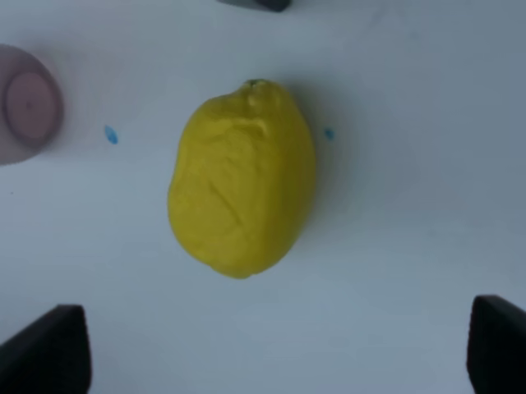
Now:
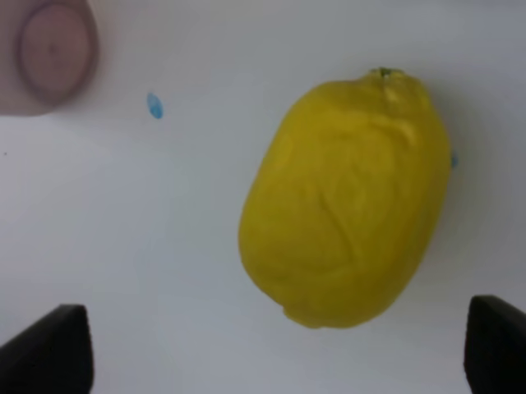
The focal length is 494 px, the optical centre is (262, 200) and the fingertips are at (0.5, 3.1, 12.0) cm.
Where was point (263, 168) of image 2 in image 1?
[176, 170]
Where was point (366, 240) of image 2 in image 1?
[245, 208]
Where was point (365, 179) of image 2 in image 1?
[236, 165]
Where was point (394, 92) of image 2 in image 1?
[253, 98]
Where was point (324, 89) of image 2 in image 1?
[205, 106]
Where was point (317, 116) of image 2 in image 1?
[201, 127]
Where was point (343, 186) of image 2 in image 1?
[222, 173]
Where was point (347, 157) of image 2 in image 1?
[221, 152]
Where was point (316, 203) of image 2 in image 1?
[208, 189]
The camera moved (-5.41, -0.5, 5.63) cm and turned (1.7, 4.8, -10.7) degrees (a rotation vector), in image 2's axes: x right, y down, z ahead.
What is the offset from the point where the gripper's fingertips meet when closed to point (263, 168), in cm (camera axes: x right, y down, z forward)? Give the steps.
In image 1: (176, 170)
Lens distortion: small
Without the rotation = (176, 170) rotated by (-1.7, -4.8, 10.7) degrees = (139, 165)
Disparity in x = 139 - 263 = -124 px
Pixels from centre = 139 - 262 = -123 px
Depth = (focal length · move right - pixels from centre · move ahead) / disparity = (494 · (-5.41) - (-123) · 5.63) / (-124) = (-2672.54 - (-692.49)) / (-124) = -1980.05 / (-124) = 16.0 cm
Right of the camera = (x - centre x) · depth / focal length = (263 - 262) · 16.0 / 494 = 0.0 cm
Down from the camera = (y - centre y) · depth / focal length = (168 - 200) · 16.0 / 494 = -1.0 cm
From the fingertips = (right, down, depth) - fingertips = (0.0, -1.0, 16.0) - (0.5, 3.1, 12.0) = (-0.5, -4.1, 4.0) cm
Between the fingers? no
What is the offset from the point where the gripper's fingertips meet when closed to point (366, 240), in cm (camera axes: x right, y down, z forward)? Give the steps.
In image 1: (245, 208)
Lens distortion: small
Without the rotation = (245, 208) rotated by (-1.7, -4.8, 10.7) degrees = (201, 215)
Disparity in x = 201 - 366 = -165 px
Pixels from centre = 201 - 262 = -61 px
Depth = (focal length · move right - pixels from centre · move ahead) / disparity = (494 · (-5.41) - (-61) · 5.63) / (-165) = (-2672.54 - (-343.43)) / (-165) = -2329.11 / (-165) = 14.1 cm
Right of the camera = (x - centre x) · depth / focal length = (366 - 262) · 14.1 / 494 = 3.0 cm
Down from the camera = (y - centre y) · depth / focal length = (240 - 200) · 14.1 / 494 = 1.1 cm
From the fingertips = (right, down, depth) - fingertips = (3.0, 1.1, 14.1) - (0.5, 3.1, 12.0) = (2.5, -2.0, 2.1) cm
Between the fingers? no
